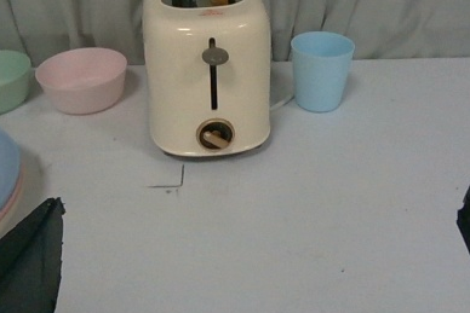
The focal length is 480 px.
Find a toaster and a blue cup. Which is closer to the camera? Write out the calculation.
Toaster: at (206, 51), depth: about 44.1 cm
Blue cup: at (321, 77), depth: about 57.6 cm
Depths: 44.1 < 57.6
Closer: toaster
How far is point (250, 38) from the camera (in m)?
0.461
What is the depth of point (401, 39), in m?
0.707
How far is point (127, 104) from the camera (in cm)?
63.1
